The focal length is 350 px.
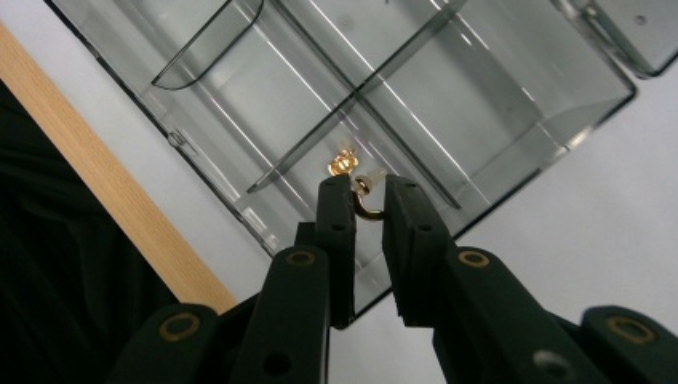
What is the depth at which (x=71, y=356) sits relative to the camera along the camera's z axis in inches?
8.51

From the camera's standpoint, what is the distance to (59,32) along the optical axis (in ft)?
0.530

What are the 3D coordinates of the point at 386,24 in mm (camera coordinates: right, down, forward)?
(20, -71, 147)

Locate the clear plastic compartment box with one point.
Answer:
(480,103)

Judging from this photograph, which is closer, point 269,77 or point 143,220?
point 269,77

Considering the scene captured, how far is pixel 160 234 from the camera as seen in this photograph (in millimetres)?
188

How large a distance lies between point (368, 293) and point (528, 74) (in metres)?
0.118

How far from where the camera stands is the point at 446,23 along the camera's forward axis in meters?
0.145

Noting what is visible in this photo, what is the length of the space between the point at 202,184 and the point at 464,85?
0.415 feet

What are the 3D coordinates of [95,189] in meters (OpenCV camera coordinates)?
(-0.133, -0.001, 0.188)

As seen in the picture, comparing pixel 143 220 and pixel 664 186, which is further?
pixel 143 220

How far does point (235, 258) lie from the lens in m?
0.168

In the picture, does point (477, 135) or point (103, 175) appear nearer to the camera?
point (477, 135)

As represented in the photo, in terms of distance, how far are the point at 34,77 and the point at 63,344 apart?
16.0 cm

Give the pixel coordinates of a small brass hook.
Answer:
(368, 213)

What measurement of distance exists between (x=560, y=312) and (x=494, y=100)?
0.101 meters

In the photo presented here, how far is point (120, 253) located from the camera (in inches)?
8.91

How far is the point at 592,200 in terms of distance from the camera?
0.150 metres

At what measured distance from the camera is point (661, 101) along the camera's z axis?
14.2cm
